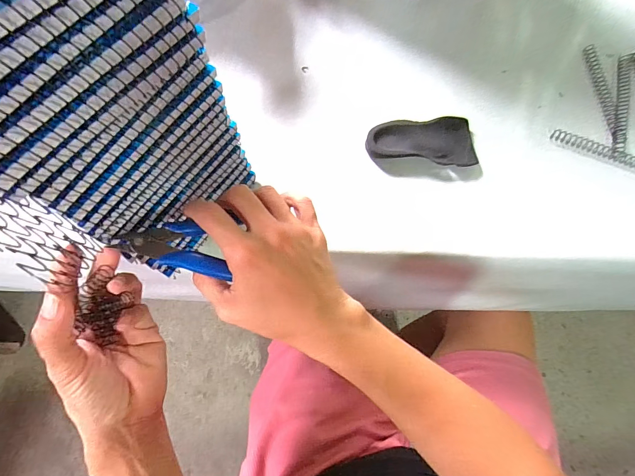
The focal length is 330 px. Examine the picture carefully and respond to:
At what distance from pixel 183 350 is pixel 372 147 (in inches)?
36.57

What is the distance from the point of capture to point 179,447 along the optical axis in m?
0.921

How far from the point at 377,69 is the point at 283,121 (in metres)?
0.131

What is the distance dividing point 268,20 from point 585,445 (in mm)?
1380

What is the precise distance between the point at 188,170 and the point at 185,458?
3.222 ft

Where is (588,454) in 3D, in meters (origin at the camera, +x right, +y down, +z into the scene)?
(0.810, 0.648, 0.976)

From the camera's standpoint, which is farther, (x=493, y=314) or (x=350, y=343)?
(x=493, y=314)

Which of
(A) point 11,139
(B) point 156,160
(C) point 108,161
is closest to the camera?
(A) point 11,139

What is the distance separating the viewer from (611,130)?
1.216 feet

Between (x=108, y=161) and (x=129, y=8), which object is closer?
(x=129, y=8)

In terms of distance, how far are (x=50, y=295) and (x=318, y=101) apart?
0.310 meters

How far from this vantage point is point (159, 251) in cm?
21.3

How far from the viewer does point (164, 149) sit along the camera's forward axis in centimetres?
21.0

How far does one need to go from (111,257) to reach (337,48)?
1.137ft

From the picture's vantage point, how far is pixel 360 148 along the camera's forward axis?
0.351m

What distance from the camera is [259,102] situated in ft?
1.223

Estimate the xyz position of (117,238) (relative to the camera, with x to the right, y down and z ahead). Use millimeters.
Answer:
(-136, 0, 222)

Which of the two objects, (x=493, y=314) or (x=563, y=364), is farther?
(x=563, y=364)

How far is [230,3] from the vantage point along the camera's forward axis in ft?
1.347

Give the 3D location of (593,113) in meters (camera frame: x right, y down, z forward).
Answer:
(0.323, -0.146, 0.382)

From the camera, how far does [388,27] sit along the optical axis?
0.422 meters

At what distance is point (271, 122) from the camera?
364mm

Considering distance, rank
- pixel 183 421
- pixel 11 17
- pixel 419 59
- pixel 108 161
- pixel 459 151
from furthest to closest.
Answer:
pixel 183 421 > pixel 419 59 > pixel 459 151 > pixel 108 161 > pixel 11 17
